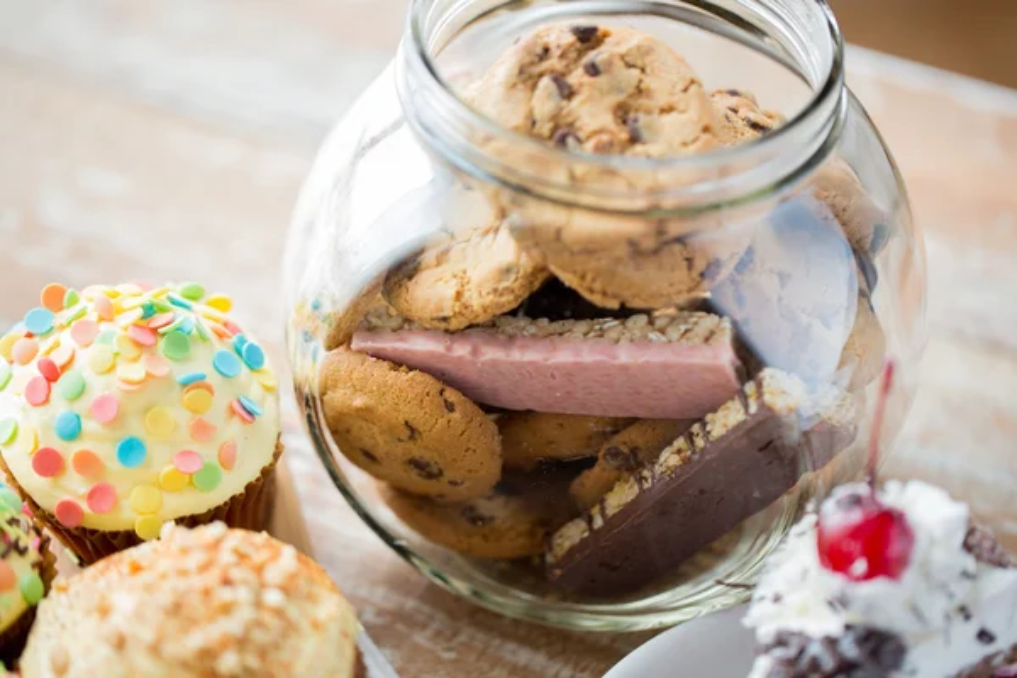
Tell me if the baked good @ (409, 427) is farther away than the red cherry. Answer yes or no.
yes
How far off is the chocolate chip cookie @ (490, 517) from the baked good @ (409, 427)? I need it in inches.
1.6 in
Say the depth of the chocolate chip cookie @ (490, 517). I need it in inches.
19.0 in
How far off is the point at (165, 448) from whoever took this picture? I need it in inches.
18.5 in
